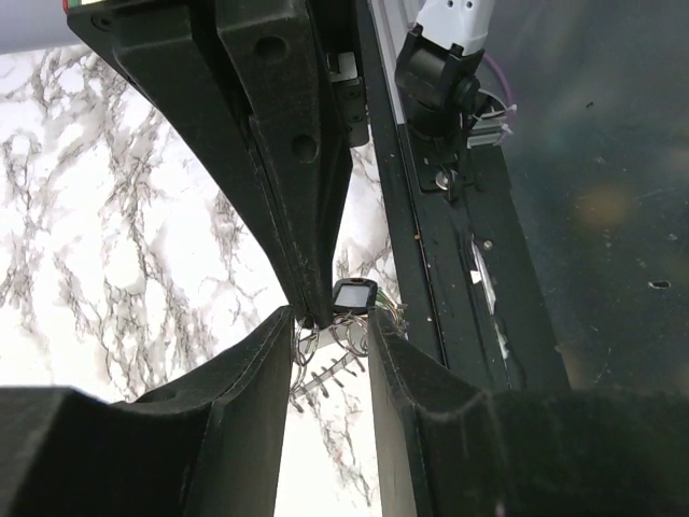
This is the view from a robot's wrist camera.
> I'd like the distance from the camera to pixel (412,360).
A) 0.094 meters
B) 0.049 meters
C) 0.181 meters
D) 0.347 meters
A) 0.094 meters
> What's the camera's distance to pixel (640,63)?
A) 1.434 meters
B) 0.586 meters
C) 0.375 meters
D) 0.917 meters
B) 0.586 meters
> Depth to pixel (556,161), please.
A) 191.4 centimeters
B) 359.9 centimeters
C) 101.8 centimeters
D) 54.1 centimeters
D) 54.1 centimeters
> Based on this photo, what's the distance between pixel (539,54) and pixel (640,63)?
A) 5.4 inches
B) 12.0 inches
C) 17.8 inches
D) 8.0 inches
A) 5.4 inches
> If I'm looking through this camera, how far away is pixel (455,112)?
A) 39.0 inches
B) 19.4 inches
B) 19.4 inches
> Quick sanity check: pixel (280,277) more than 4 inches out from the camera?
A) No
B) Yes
B) Yes
